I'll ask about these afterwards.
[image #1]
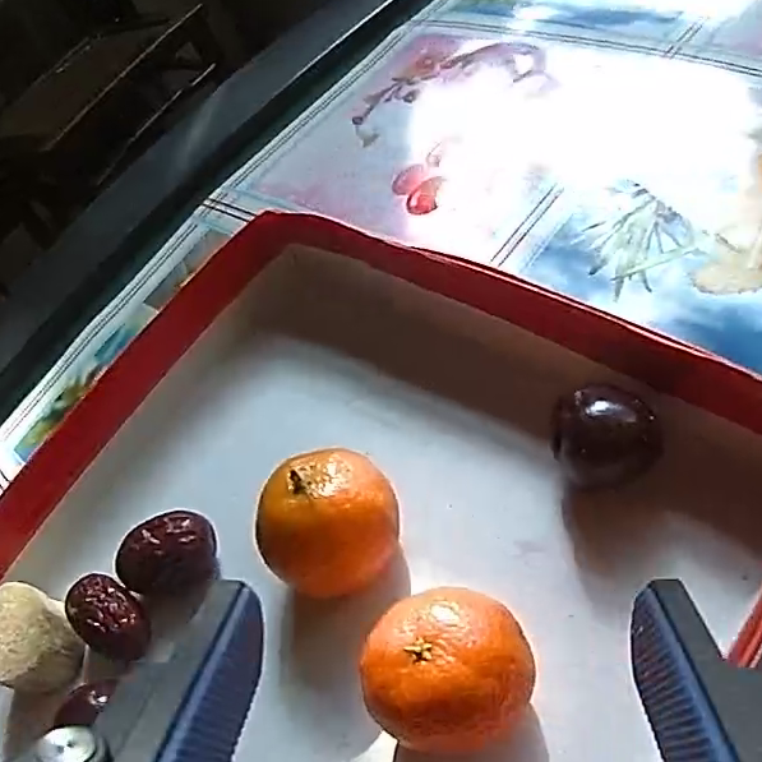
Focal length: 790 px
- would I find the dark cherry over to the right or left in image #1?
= right
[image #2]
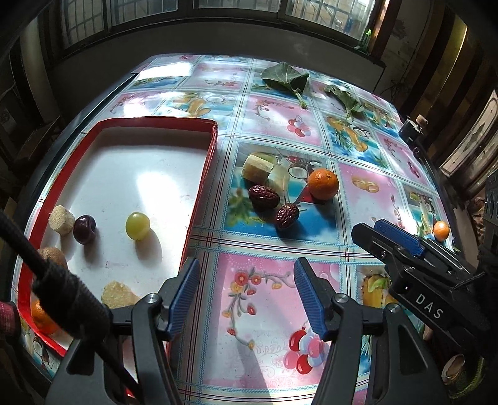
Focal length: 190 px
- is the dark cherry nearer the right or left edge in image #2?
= left
